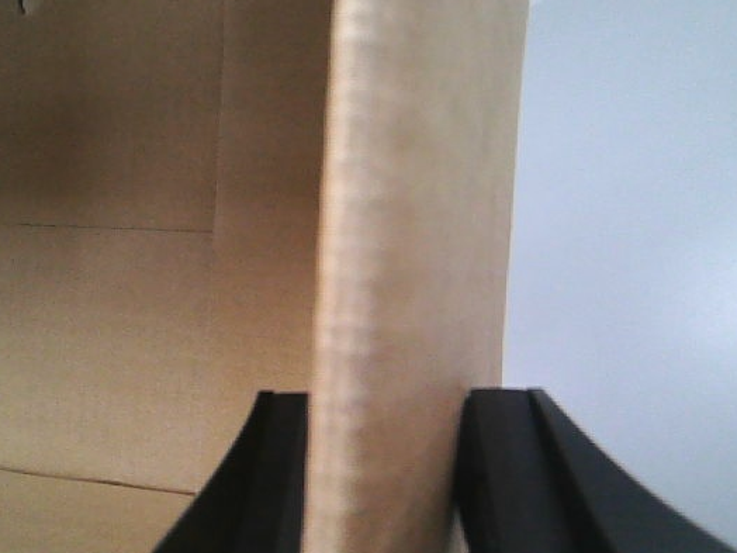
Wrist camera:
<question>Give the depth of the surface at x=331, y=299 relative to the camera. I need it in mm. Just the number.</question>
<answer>71</answer>
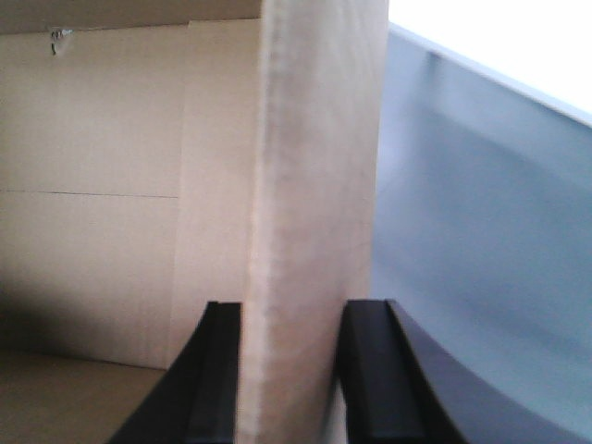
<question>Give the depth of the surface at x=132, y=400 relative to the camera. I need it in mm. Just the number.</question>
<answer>294</answer>
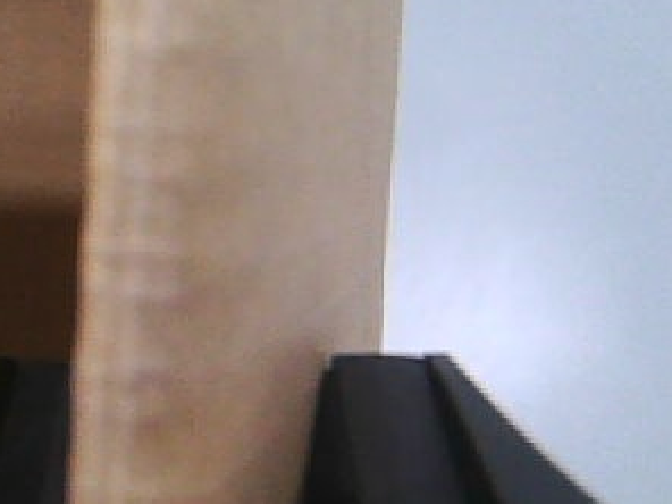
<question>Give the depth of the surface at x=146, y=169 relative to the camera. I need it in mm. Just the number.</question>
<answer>65</answer>
